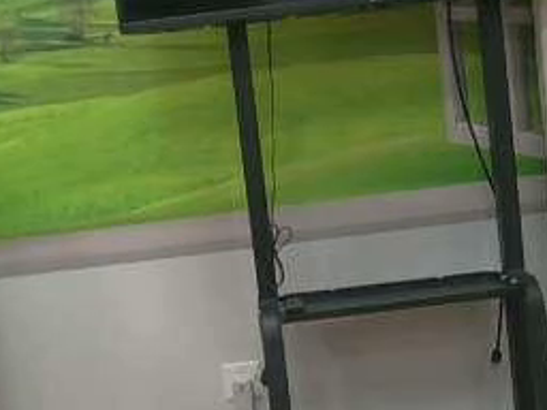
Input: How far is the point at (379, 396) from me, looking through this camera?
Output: About 190.8 centimeters.
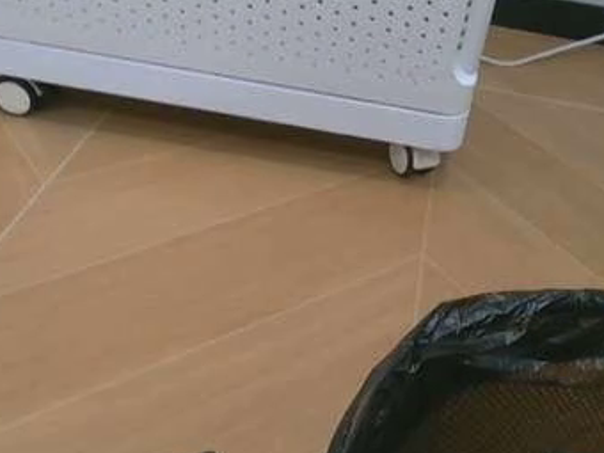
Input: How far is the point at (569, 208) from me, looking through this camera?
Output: About 80.1 centimeters.
